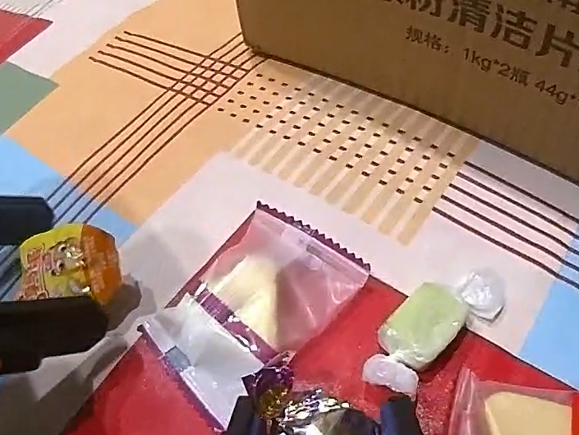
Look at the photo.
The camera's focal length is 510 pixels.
Sharing only one half of the picture, right or left, which half would mostly show the small yellow-wrapped sweet seen at 70,258?
left
A tray lid slides in from the camera's right side. Which is hidden first: the red-trimmed packet seen at 284,280 or the small yellow-wrapped sweet seen at 70,258?
the red-trimmed packet
